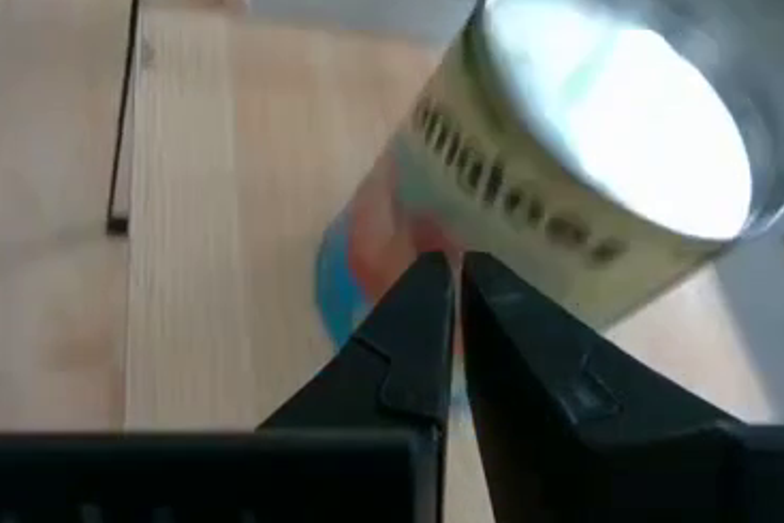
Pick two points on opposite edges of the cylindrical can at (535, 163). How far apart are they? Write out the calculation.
Actual span ≈ 11.2 cm
Endpoints: (318, 304), (718, 45)
Span in pixels = sqrt((718 - 318)^2 + (304 - 45)^2) = 477 px
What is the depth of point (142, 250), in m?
0.17
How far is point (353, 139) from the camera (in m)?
0.22
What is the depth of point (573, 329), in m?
0.08
